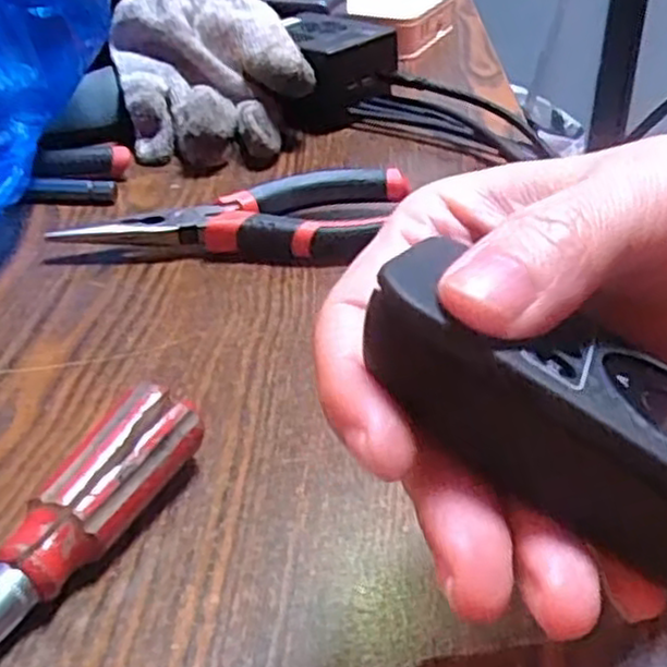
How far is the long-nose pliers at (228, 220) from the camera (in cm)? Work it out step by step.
Edges: (51, 232), (379, 230)
Physical size parallel to the image plane ~ 14.7 cm
Size in pixels = sqrt((379 - 51)**2 + (232 - 230)**2) = 328 px
Focal length ~ 800 px
Depth = focal length * physical size / size in pixels = 800 * 14.7 / 328 = 35.9 cm
